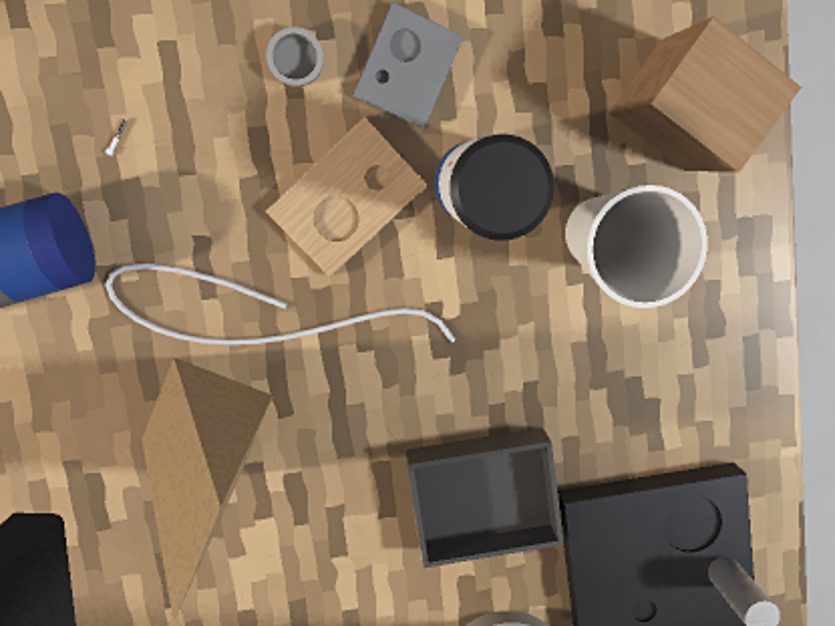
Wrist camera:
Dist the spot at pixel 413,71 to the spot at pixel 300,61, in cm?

Around 7.0 centimeters

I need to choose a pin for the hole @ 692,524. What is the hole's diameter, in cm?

Around 4.1 centimeters

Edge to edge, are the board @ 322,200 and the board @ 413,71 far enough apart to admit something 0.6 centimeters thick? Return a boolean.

True

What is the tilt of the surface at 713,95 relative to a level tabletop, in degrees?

Around 0°

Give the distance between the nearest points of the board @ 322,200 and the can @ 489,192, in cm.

Around 0.5 centimeters

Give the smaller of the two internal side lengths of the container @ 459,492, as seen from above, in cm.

Around 6.7 centimeters

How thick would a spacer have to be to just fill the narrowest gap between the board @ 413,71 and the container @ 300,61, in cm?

Around 2.4 centimeters

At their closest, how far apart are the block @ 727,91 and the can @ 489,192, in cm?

Around 7.1 centimeters

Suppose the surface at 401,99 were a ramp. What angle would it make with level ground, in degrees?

Around 0°

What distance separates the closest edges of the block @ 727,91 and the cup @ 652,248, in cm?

Around 3.3 centimeters

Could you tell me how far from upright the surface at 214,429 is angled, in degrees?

Around 0°

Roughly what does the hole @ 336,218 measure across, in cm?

Around 2.9 centimeters

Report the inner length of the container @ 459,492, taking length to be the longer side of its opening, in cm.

Around 8.9 centimeters

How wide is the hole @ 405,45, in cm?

Around 1.9 centimeters

